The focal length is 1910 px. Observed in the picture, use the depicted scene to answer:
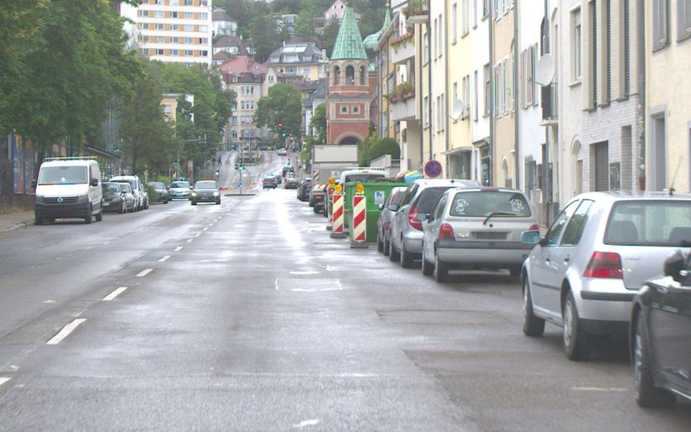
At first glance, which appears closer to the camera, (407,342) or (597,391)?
(597,391)

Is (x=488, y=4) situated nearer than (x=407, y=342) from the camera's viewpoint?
No

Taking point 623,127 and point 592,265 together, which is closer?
point 592,265

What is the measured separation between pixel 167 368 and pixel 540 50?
4183cm

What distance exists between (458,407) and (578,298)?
412 cm

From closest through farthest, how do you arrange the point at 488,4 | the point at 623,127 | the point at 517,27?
the point at 623,127, the point at 517,27, the point at 488,4

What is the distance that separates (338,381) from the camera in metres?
14.1

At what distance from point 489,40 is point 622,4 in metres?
29.5

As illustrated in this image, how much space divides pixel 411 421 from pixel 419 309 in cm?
999

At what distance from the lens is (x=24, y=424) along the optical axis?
11568 millimetres

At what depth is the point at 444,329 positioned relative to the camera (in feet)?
62.0

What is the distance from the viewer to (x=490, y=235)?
92.7ft

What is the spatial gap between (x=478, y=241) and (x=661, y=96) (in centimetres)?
957

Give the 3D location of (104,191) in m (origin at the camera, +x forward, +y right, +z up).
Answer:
(68.21, -8.64, 0.87)

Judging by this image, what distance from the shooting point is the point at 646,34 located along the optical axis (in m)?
37.1

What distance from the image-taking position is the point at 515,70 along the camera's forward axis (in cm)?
6203

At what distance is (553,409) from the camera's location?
1262 cm

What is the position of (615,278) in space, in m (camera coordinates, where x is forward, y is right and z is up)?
(15.63, 2.19, -0.51)

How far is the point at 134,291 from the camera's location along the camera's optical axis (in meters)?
24.0

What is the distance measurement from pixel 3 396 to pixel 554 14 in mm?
41500

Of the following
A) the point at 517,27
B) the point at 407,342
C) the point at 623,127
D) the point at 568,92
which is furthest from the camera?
the point at 517,27

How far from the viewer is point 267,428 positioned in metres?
11.4

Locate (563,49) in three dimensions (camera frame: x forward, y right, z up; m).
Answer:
(48.36, 5.50, 4.18)
